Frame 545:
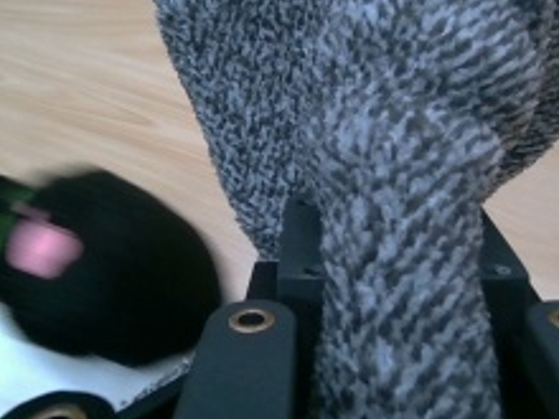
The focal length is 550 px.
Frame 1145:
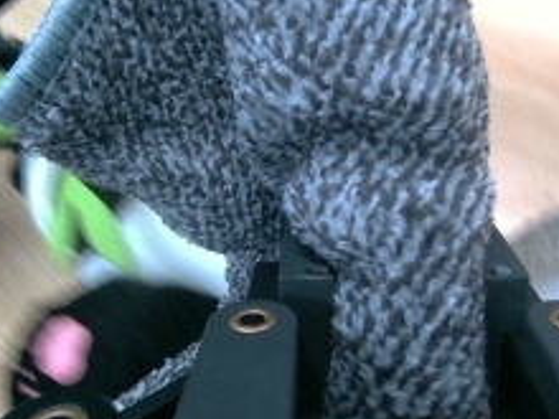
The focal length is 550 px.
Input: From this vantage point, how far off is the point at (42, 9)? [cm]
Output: Around 49.8 cm.
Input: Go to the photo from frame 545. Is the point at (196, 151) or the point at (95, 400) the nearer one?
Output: The point at (95, 400).
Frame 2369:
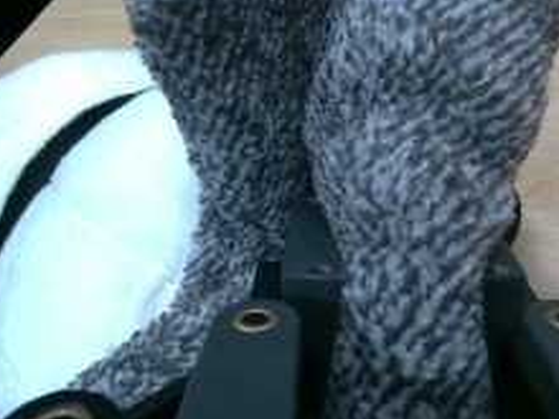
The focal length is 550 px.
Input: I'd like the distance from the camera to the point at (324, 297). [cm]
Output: Around 7.6 cm.
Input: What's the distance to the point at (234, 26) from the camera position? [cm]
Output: Around 8.7 cm.
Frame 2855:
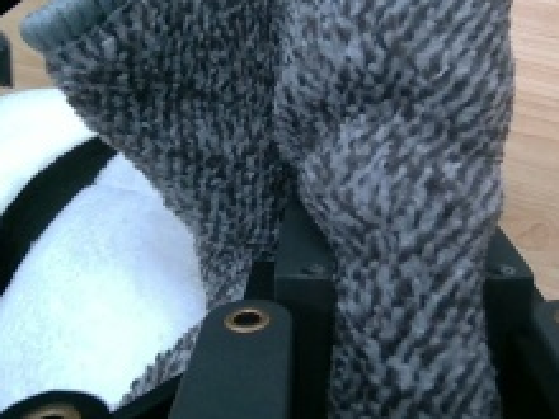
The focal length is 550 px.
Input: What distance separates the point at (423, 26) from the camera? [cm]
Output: Around 7.0 cm.
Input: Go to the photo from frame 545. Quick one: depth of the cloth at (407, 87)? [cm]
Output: Around 7.5 cm.
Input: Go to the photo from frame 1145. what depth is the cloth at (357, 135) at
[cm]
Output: Around 7.7 cm.
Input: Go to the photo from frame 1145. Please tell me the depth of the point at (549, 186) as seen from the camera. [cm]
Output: Around 22.7 cm.
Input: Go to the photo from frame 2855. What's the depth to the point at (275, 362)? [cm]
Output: Around 6.3 cm.
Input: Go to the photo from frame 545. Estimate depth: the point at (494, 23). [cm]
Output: Around 7.4 cm.
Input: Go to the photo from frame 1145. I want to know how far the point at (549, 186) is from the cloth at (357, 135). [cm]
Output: Around 18.3 cm.
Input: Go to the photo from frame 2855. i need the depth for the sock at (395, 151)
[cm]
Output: Around 7.2 cm.
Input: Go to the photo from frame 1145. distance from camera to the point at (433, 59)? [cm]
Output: Around 7.2 cm.
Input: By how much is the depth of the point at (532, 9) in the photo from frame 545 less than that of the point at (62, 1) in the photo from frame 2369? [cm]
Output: 46.8 cm.
